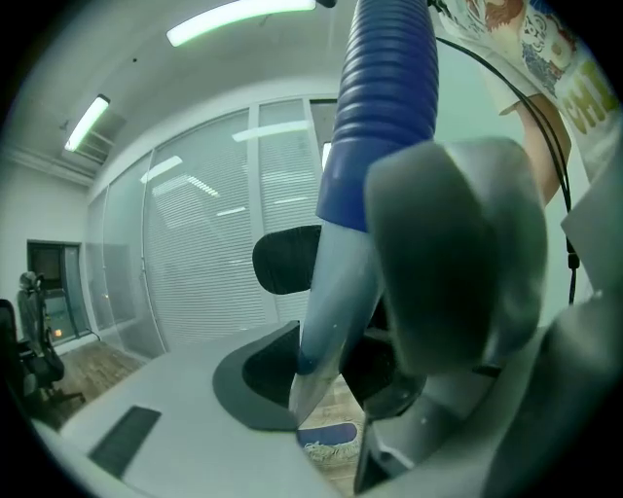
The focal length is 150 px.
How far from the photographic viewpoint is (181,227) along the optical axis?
0.94 meters

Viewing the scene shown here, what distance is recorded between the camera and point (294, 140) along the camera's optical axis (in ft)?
3.25

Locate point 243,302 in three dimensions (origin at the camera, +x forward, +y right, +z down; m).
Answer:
(0.949, -0.512, 0.377)

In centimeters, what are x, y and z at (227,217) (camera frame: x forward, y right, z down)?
(95.8, -64.1, -23.0)

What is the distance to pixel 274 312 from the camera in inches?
37.49

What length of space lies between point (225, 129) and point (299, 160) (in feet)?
2.63

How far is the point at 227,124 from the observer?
0.98m

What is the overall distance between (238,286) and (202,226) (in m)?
0.54

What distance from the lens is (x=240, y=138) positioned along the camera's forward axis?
3.194 ft

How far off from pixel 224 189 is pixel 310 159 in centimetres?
68.3

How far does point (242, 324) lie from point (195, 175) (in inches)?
50.07

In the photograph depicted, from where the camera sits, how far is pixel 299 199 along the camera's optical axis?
0.98m

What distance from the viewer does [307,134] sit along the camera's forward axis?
0.99 metres

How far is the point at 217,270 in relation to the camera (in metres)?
0.95
